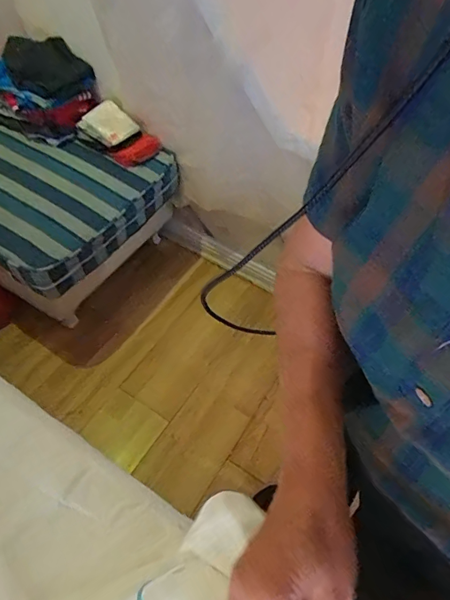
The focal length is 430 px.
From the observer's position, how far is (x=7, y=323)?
152.9cm

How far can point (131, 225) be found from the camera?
1353mm

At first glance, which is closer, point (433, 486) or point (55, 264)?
point (433, 486)

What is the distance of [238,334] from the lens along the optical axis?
1465 mm

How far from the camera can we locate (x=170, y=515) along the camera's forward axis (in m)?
0.701

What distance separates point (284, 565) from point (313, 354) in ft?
0.512

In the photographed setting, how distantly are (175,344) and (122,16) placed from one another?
0.993m

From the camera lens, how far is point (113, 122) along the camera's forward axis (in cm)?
138.7

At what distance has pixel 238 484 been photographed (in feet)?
4.034

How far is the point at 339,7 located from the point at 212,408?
1125 mm

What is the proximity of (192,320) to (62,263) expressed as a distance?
0.521m

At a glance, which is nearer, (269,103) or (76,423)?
(269,103)

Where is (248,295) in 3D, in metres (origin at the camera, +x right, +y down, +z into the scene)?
(0.090, -0.016, 1.653)

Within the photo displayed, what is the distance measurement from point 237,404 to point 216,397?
0.233 ft

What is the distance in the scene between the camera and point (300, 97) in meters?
1.027

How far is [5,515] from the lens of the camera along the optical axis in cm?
66.5

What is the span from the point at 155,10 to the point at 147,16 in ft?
0.132

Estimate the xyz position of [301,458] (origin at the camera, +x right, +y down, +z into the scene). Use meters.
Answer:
(0.053, 0.110, 0.298)

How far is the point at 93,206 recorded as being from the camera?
4.192 ft

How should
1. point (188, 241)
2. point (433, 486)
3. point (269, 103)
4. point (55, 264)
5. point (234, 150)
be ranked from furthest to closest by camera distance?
1. point (188, 241)
2. point (234, 150)
3. point (55, 264)
4. point (269, 103)
5. point (433, 486)

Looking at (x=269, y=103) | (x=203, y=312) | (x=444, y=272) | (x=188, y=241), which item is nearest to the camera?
(x=444, y=272)

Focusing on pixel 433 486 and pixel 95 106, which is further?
pixel 95 106

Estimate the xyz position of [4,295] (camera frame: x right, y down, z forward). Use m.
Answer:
(-0.774, -0.014, 1.498)
